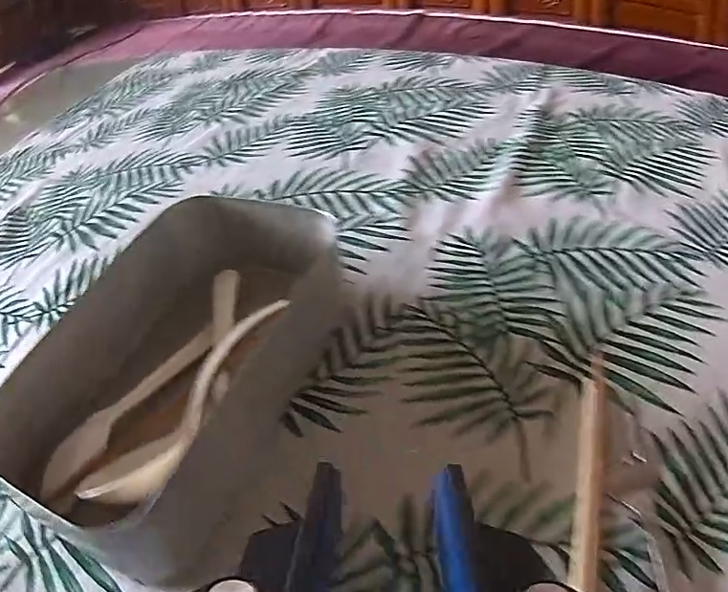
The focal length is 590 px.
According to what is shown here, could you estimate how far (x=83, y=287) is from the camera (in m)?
0.393

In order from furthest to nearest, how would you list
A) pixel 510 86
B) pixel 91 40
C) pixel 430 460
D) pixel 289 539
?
pixel 91 40, pixel 510 86, pixel 430 460, pixel 289 539

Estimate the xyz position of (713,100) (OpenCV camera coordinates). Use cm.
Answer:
(35.8, -21.0, 51.2)

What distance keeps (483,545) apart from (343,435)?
18.8 cm

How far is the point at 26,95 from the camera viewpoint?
83.2 cm

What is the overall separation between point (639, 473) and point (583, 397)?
50 millimetres

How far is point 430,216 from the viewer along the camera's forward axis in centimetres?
40.1

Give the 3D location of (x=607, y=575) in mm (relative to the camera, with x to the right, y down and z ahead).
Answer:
(99, 112, 205)

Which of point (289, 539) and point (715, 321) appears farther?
point (715, 321)

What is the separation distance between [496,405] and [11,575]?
25.9 cm

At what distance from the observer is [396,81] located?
593 millimetres

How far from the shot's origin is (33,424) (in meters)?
0.269

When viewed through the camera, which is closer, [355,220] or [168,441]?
[168,441]

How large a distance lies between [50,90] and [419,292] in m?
0.789

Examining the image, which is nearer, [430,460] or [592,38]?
[430,460]

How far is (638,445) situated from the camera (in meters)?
0.248

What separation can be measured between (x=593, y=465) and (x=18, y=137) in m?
0.772

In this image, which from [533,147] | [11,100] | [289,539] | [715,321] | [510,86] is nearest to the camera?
[289,539]

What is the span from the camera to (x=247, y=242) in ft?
1.173

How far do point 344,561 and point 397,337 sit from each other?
130 mm

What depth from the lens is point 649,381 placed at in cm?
27.5

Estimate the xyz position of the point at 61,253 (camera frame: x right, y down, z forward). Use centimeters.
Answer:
(-24.3, -3.7, 43.1)

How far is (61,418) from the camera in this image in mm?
289
